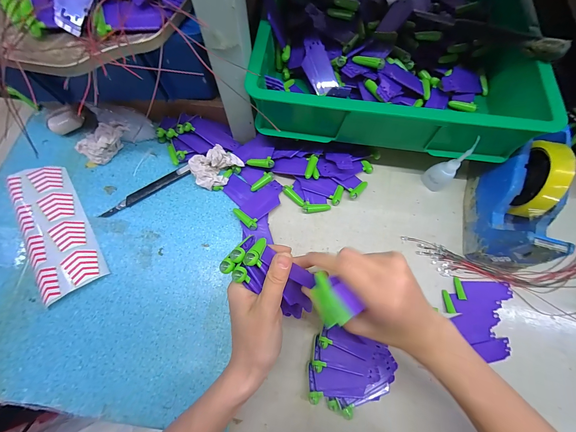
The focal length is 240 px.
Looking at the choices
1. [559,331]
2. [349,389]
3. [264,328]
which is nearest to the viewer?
[264,328]

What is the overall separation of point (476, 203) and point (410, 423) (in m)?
0.312

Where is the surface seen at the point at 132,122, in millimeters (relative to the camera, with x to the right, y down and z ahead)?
(-257, -155, 400)

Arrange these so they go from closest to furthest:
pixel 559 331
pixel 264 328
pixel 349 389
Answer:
pixel 264 328
pixel 349 389
pixel 559 331

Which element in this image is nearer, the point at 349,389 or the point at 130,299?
the point at 349,389

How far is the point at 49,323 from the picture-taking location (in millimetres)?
324

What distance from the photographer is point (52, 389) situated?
11.79 inches

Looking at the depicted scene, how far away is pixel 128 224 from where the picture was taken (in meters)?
0.373

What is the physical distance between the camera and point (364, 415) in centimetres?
29.8

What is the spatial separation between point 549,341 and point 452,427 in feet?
0.594

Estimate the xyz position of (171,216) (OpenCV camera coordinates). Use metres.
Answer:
(-0.182, 0.001, 0.378)

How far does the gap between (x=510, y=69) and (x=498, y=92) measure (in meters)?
0.029

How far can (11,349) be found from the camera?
0.312m

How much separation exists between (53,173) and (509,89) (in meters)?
0.691

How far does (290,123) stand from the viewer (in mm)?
336

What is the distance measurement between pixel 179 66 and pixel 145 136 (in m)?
0.150

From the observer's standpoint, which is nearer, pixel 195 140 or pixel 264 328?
pixel 264 328

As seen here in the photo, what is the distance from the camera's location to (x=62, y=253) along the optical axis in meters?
0.338

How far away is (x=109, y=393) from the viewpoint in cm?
30.2

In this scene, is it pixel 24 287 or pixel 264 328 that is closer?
pixel 264 328

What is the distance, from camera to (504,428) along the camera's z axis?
0.659ft

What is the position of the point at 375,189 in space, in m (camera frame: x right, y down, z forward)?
(0.145, -0.044, 0.399)

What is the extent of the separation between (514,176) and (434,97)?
15.2cm
